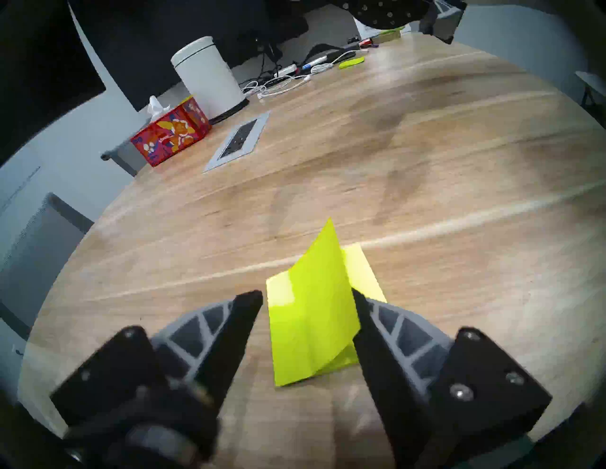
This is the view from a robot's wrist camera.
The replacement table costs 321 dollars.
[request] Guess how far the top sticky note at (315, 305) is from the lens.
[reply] 13.9 cm.
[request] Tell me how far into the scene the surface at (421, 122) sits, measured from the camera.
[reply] 25.9 cm.
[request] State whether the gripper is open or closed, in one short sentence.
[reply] The gripper is open.
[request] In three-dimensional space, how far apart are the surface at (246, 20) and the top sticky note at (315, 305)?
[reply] 124.8 cm.
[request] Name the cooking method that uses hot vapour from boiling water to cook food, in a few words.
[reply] It is called steaming
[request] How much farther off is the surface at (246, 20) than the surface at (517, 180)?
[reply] 71.4 cm.
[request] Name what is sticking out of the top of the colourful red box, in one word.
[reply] Tissue
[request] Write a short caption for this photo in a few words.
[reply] Gripper over yellow sticky notes on a table
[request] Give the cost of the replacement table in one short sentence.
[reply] The replacement table costs 321 dollars.
